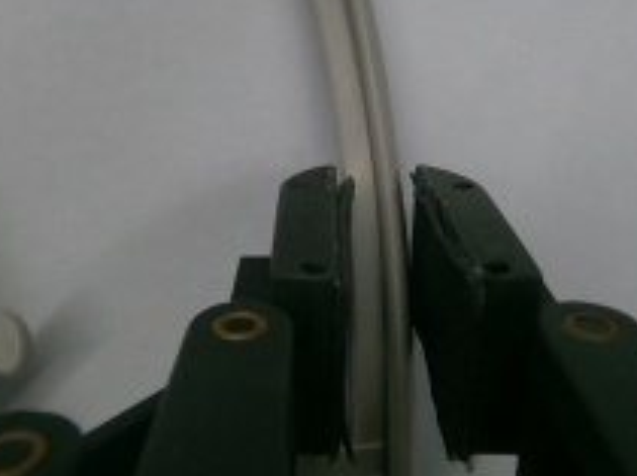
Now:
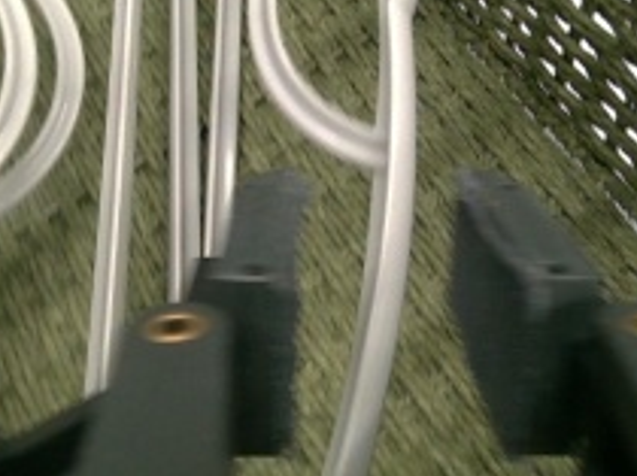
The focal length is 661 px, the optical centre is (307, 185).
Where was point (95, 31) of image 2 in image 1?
out of view
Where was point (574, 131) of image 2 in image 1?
out of view
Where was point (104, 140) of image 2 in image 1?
out of view
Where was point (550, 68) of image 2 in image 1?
out of view
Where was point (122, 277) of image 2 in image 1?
out of view
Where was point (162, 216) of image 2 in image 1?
out of view
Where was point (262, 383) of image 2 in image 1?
on the gripper
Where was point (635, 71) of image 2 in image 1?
out of view
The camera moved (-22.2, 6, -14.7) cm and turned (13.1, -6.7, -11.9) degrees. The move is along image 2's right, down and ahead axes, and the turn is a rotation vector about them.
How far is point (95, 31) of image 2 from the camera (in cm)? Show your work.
In image 1: out of view, so can't triangulate
Estimated depth ~ 27.5 cm
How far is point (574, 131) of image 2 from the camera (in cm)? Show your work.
In image 1: out of view, so can't triangulate
Estimated depth ~ 23.9 cm
